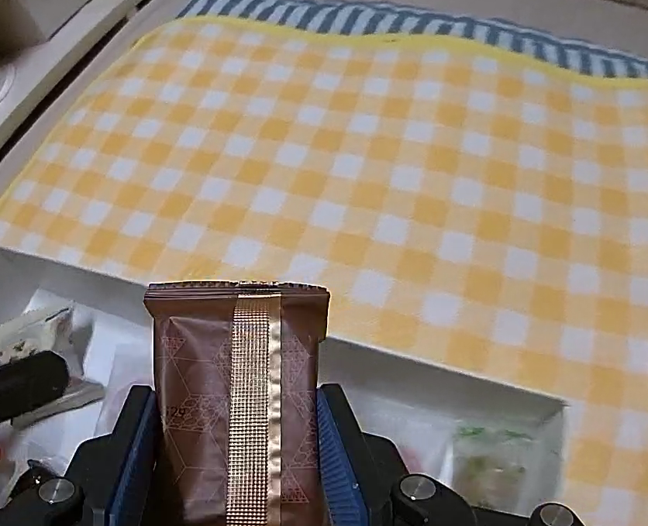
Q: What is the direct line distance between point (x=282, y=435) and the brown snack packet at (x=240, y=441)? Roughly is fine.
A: around 9 mm
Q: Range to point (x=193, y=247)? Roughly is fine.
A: around 279 mm
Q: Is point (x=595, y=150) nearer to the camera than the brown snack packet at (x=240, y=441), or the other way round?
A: the brown snack packet at (x=240, y=441)
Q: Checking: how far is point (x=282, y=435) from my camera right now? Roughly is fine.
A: around 102 mm
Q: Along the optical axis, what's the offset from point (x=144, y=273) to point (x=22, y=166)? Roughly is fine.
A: around 88 mm
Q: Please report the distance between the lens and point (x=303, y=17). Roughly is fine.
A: around 393 mm
